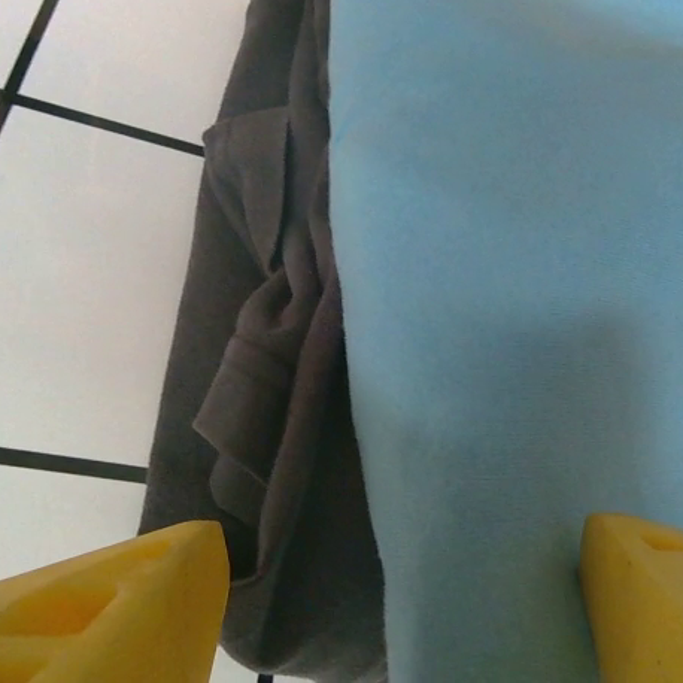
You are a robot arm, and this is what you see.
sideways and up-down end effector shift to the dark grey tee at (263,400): 2.9 centimetres to the left, 0.3 centimetres up
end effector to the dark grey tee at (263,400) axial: 3.8 centimetres
